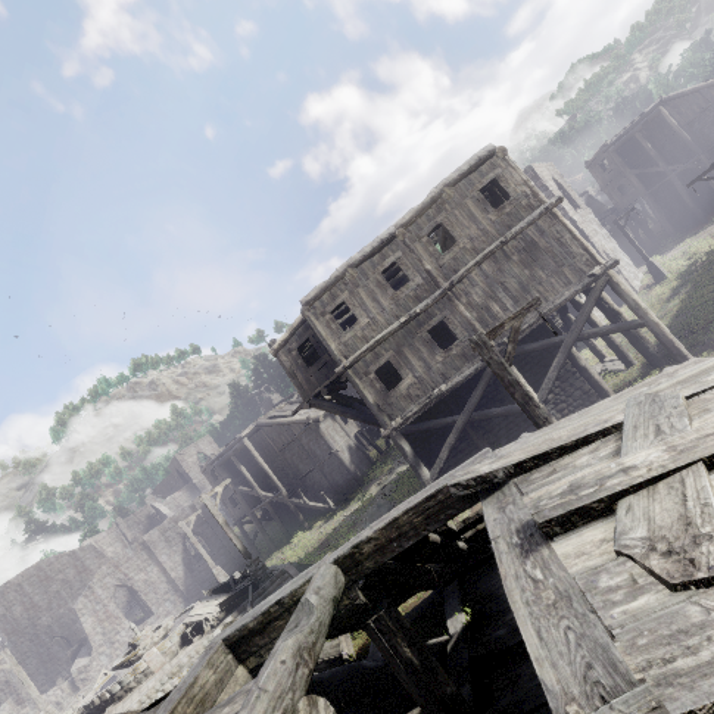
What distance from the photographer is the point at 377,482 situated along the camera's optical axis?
32232 mm

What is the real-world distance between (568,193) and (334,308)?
2623 cm

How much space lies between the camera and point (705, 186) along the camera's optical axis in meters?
41.6

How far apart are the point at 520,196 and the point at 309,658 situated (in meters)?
16.1

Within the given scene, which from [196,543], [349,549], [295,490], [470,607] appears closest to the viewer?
[349,549]

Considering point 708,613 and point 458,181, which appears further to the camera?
point 458,181

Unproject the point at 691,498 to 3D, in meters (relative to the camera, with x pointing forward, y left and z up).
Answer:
(2.33, -1.71, -0.73)

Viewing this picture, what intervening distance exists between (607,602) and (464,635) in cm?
708

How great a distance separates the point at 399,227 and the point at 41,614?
60.0 meters

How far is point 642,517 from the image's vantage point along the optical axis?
95.0 inches

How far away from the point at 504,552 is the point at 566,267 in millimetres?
15365

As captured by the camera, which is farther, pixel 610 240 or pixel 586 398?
pixel 610 240

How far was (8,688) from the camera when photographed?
3670 cm

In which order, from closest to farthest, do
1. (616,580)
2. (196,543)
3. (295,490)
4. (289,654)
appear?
(616,580) → (289,654) → (196,543) → (295,490)

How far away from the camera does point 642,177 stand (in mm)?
44278

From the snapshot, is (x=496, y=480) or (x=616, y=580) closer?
(x=616, y=580)

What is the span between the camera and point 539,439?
508cm

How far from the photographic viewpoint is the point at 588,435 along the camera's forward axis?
4.17 m

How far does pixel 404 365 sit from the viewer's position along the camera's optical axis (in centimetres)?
1701

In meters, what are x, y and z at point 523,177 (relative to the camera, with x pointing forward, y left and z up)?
(16.70, -5.81, 6.19)

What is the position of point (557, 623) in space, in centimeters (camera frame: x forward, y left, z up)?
(207, -92, -123)

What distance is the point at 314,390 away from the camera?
19754 mm

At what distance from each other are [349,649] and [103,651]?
3553 cm
